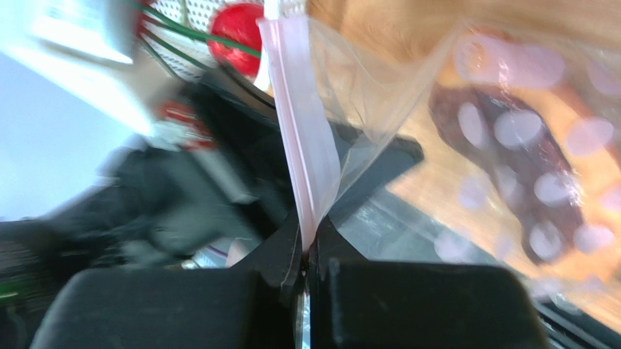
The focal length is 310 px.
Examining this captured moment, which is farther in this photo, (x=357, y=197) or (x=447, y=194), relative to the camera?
(x=447, y=194)

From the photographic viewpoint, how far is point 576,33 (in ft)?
0.71

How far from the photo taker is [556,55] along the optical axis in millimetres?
226

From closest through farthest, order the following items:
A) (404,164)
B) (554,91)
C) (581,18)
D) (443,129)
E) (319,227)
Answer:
(319,227)
(404,164)
(581,18)
(554,91)
(443,129)

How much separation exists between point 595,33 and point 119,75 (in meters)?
0.29

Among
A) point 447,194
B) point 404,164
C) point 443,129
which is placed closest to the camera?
point 404,164

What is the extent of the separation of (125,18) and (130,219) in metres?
0.09

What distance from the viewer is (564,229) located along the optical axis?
0.876 ft

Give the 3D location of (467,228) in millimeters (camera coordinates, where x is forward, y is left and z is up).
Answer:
(331, -172, -58)

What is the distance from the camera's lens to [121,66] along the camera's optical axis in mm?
117

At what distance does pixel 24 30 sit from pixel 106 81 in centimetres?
2.7

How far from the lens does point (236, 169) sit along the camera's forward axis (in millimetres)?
129

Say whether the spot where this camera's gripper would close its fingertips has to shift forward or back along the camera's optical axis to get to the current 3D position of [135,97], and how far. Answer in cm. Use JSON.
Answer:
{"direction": "back", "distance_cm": 3.2}

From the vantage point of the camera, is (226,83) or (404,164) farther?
(404,164)

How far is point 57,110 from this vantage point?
0.51m

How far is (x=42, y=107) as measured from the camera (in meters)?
0.50

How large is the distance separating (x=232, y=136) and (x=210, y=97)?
0.02 meters

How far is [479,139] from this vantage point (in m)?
0.28

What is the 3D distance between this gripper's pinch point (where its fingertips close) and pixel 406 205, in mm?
249

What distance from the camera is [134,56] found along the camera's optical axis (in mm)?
119

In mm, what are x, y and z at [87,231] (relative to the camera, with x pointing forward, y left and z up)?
(144, 102, -27)

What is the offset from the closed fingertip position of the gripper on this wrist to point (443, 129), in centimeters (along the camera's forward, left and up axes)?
(14.6, -13.0, 5.9)

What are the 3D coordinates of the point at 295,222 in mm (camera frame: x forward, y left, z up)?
(115, 4, -18)

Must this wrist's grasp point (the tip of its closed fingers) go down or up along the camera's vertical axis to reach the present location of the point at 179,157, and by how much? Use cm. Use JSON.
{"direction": "up", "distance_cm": 2.4}

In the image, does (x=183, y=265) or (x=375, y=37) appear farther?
(x=375, y=37)

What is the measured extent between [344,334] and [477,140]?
292 mm

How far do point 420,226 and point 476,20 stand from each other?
0.727 feet
